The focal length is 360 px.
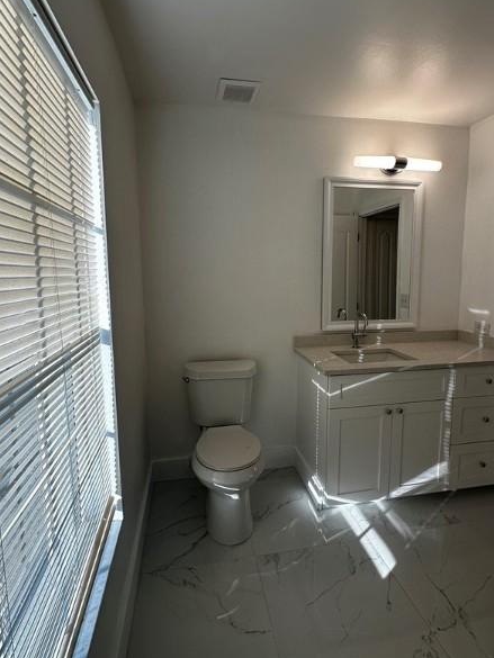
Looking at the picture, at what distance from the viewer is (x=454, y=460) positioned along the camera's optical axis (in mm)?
2209

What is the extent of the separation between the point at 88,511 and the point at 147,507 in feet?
3.62

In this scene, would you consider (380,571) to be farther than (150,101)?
No

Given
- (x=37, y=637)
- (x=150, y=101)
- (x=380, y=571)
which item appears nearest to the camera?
(x=37, y=637)

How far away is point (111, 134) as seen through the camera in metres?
1.45

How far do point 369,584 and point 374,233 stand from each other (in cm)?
196

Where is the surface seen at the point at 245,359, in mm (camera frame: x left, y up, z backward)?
(5, -192, -2394)

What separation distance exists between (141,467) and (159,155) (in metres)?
1.78

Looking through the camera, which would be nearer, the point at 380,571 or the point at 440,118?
the point at 380,571

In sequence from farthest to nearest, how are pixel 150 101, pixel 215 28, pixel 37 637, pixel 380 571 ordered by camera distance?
pixel 150 101 > pixel 380 571 > pixel 215 28 > pixel 37 637

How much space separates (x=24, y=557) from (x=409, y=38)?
2161 mm

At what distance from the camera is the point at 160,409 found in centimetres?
240

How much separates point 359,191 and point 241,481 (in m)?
1.90

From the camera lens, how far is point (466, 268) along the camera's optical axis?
254 centimetres

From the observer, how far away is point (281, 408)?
2.53m

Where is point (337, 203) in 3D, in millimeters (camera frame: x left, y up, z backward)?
(-592, 830, -2339)

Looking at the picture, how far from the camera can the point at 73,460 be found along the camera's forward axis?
98 centimetres

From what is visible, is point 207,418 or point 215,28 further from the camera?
point 207,418

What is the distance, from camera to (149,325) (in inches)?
90.0

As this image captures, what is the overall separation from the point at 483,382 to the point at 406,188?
4.35 ft

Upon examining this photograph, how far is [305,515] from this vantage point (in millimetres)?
2108

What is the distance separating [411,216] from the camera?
2433mm

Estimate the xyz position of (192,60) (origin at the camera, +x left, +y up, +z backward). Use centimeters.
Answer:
(25, 127, -165)
